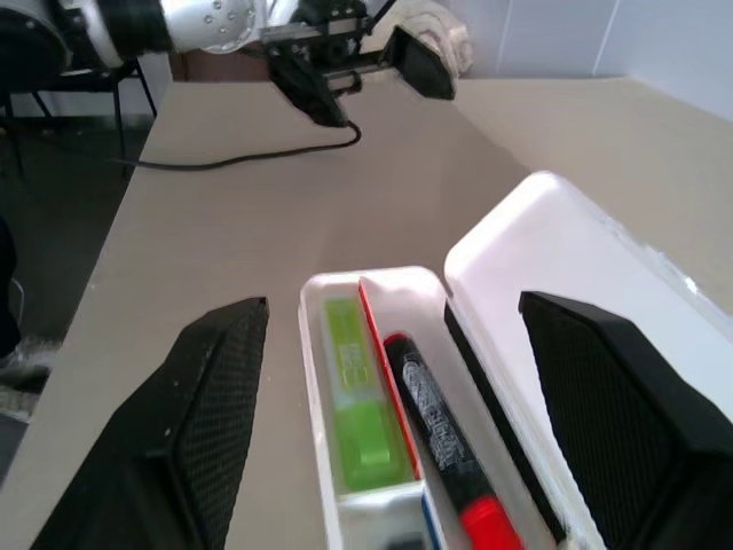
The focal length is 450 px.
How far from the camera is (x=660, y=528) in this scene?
6.0 cm

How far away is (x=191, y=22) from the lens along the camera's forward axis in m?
0.309

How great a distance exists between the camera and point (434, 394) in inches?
8.18

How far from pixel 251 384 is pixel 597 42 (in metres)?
0.888

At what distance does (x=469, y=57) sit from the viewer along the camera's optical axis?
1.132 m

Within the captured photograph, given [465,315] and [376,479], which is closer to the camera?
[376,479]

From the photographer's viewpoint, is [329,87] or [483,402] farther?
[329,87]

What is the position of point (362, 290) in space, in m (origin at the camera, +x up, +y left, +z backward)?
(-0.010, 0.000, -0.263)

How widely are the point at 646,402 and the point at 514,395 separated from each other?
0.158m

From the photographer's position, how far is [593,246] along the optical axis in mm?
209

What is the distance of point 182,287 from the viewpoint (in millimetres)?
291

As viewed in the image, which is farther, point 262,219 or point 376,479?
point 262,219

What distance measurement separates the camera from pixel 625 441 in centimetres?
6.5

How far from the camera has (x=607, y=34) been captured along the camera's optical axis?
0.735 meters

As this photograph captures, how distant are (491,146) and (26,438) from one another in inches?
17.79

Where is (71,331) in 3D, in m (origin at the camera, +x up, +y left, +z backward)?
(-0.034, 0.169, -0.260)

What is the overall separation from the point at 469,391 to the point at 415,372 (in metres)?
0.033

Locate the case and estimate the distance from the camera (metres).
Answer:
(573,276), 0.212 metres
